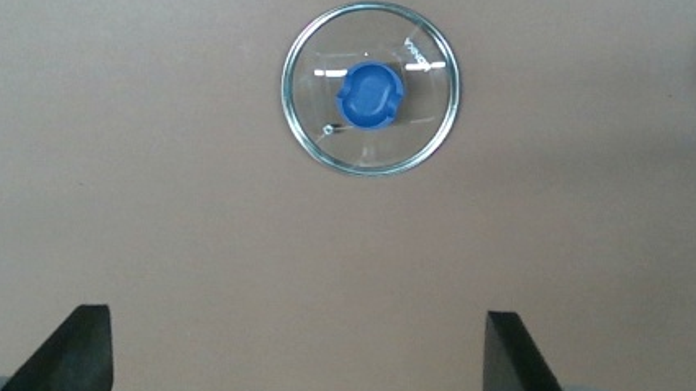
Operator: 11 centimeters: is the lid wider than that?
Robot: yes
